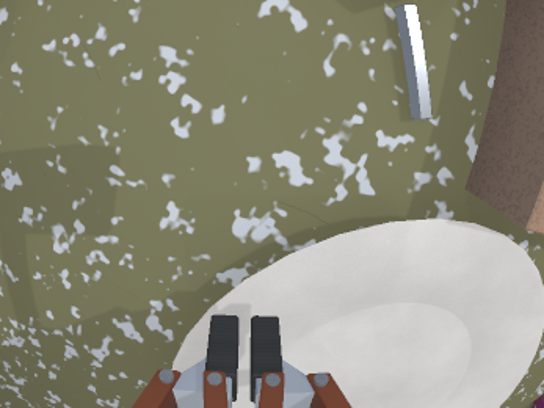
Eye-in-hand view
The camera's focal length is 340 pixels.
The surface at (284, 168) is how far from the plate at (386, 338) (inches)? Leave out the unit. 4.0
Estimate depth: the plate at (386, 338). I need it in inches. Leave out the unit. 6.3
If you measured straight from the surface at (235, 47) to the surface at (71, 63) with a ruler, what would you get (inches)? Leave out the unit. 2.6
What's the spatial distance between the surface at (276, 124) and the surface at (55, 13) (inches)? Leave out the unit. 4.0
